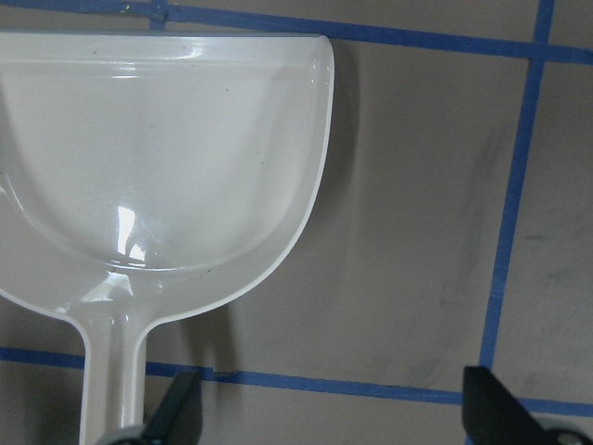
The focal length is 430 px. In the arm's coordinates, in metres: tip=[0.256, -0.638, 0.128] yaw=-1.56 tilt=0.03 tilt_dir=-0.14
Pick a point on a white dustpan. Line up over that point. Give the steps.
White dustpan: at (161, 157)
Spot straight below the gripper: (316, 293)
Offset right in the picture ≈ -0.099 m
Offset up in the picture ≈ 0.094 m
Picture right, in the arm's axes = (cos(yaw), sin(yaw)) = (cos(-1.56), sin(-1.56)) = (0.011, -1.000)
Picture up, in the arm's axes = (-sin(yaw), cos(yaw)) = (1.000, 0.011)
Move = offset right * picture right + offset up * picture up = -0.099 * (0.011, -1.000) + 0.094 * (1.000, 0.011) = (0.093, 0.100) m
New position = tip + move = (0.256, -0.638) + (0.093, 0.100) = (0.349, -0.538) m
Length of the move = sqrt(0.093^2 + 0.100^2) = 0.137 m
Lined up before the move (within 0.02 m)? 0.137 >= 0.02, so no
